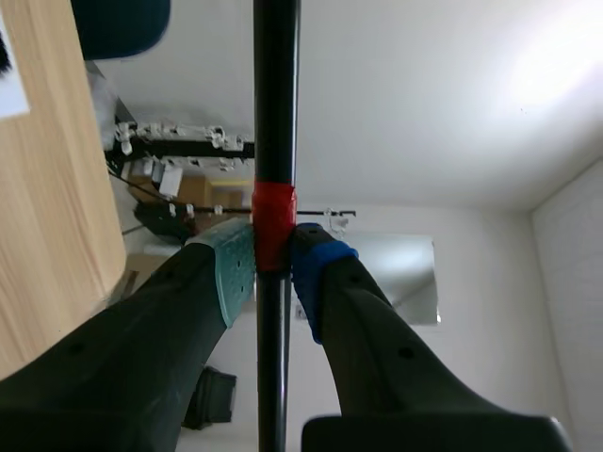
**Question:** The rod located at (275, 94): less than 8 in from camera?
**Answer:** Yes.

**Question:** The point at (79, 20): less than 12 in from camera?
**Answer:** No.

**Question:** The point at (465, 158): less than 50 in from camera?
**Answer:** No.

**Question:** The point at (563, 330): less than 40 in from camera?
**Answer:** No.

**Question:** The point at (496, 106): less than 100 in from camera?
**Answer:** Yes.

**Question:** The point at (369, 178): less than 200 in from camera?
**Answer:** Yes.

